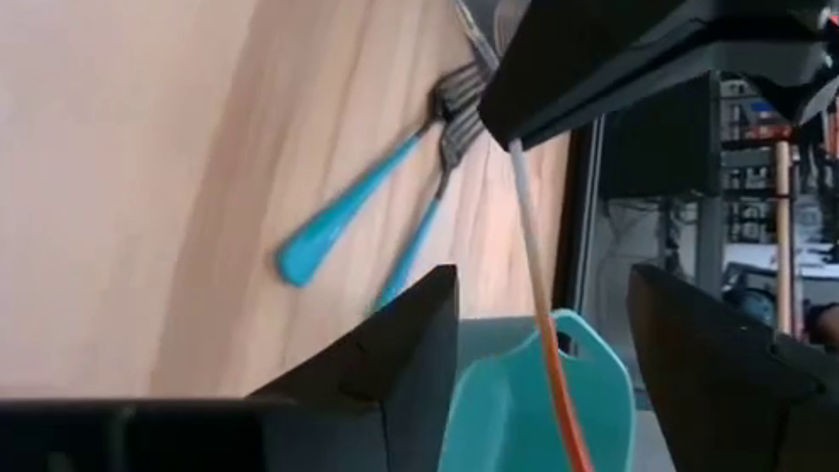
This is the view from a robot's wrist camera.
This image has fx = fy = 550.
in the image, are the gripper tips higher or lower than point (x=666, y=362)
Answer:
higher
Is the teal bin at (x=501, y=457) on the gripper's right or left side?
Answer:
left
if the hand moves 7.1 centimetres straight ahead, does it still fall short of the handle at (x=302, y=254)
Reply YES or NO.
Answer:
YES
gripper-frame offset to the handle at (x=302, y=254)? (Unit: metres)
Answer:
left by 0.088 / down by 0.044 / forward by 0.097
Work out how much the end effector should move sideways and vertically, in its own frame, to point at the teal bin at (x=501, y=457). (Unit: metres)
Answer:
left by 0.010 / down by 0.208
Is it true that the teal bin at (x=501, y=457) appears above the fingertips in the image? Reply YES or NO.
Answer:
NO
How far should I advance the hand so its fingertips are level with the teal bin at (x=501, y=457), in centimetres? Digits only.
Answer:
15.4
